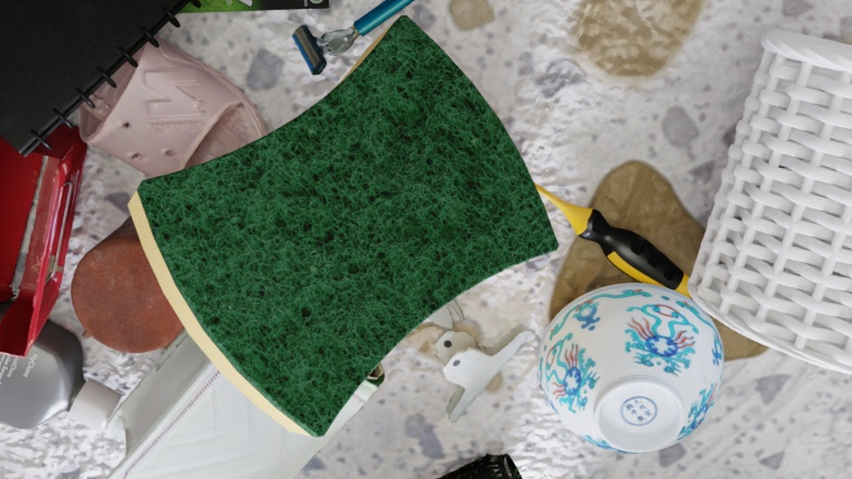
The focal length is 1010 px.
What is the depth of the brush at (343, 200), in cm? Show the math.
Edge pixels: (188, 336), (508, 132)
Real size across the view ≈ 26.1 cm
Apparent size = sqrt((508 - 188)^2 + (336 - 132)^2) = 379 px
Distance from the camera = focal length * real size / apparent size = 1010 * 26.1 / 379 = 69.6 cm
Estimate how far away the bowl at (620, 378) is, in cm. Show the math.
Edge pixels: (538, 368), (723, 368)
Real size across the view ≈ 14.1 cm
Apparent size = 723 - 538 = 185 px
Distance from the camera = focal length * real size / apparent size = 1010 * 14.1 / 185 = 77.0 cm
